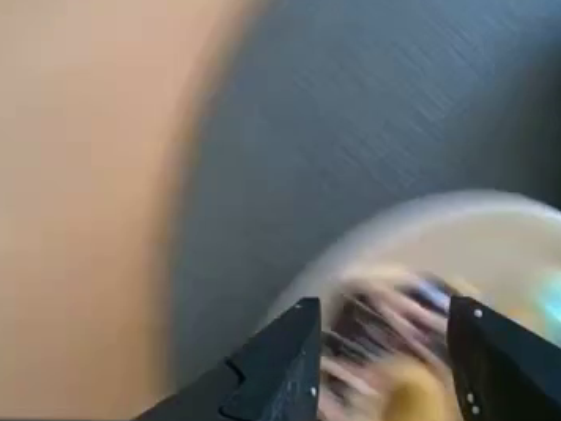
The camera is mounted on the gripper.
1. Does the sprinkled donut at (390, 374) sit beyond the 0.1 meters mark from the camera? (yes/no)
Yes.
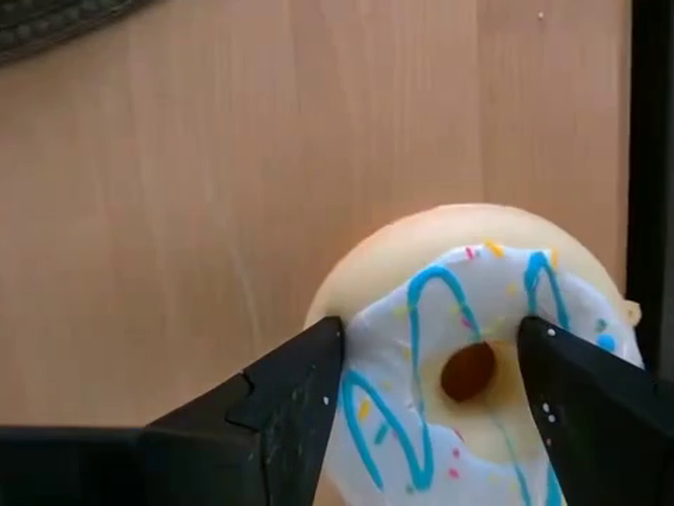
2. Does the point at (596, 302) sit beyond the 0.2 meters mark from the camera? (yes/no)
No.
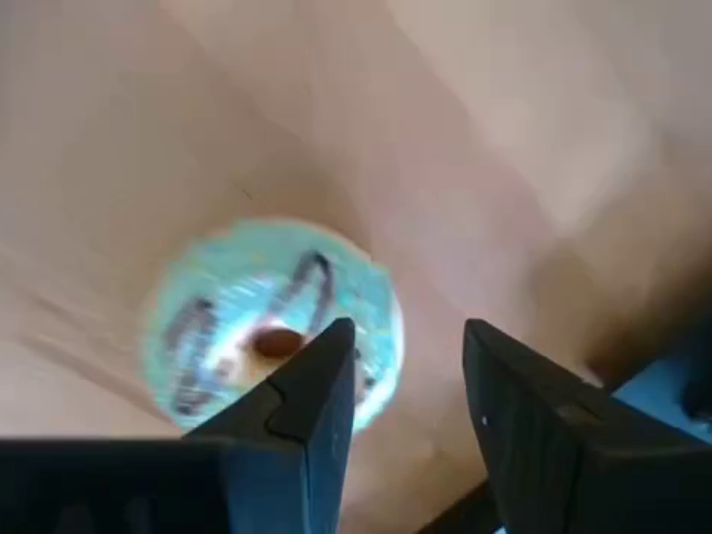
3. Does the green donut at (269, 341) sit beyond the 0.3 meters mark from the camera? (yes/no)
No.
